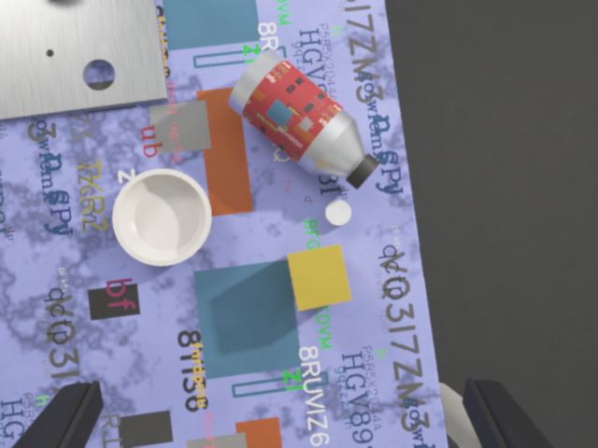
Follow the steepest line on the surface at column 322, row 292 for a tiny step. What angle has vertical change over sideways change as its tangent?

Around 0°.

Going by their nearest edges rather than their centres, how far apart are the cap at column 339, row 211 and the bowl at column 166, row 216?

Around 0.099 meters.

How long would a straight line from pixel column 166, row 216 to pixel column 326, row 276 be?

Around 0.152 meters.

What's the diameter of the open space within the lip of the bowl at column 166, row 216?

Around 0.074 meters.

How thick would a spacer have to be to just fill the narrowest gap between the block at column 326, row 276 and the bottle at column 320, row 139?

Around 0.049 meters.

